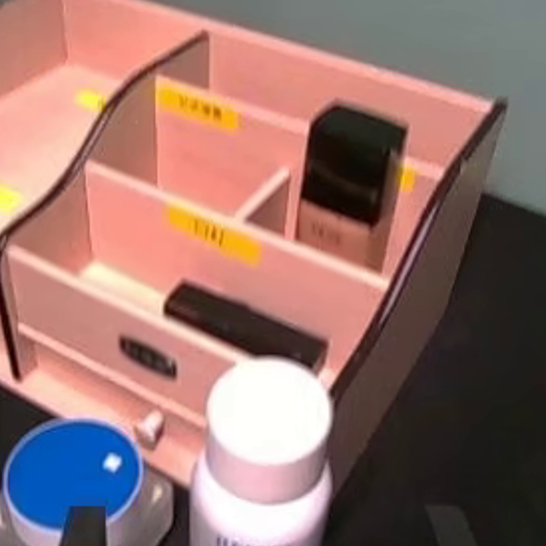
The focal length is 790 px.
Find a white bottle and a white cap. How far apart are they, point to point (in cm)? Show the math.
White bottle: at (262, 473), depth ≈ 21.5 cm
White cap: at (266, 407), depth ≈ 22.3 cm
Difference in the image plane ≈ 1.7 cm
Depth difference = 22.3 − 21.5 = 0.8 cm
Distance = √(difference in the image plane² + depth difference²) = √(1.7² + 0.8²) = 1.9 cm
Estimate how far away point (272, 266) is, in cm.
34.6
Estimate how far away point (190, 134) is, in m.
0.410
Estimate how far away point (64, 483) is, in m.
0.304
